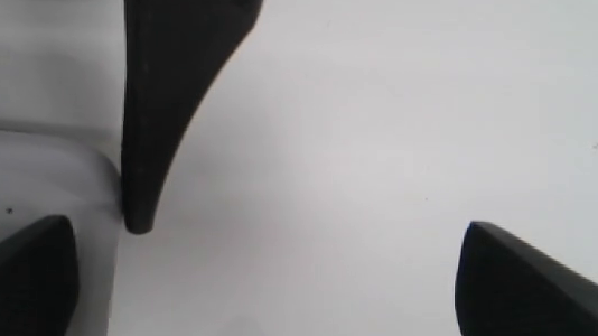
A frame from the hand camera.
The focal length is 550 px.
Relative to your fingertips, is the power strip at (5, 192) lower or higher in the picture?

higher

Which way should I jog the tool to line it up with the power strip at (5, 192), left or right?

left

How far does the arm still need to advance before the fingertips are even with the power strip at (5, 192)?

0.7 inches

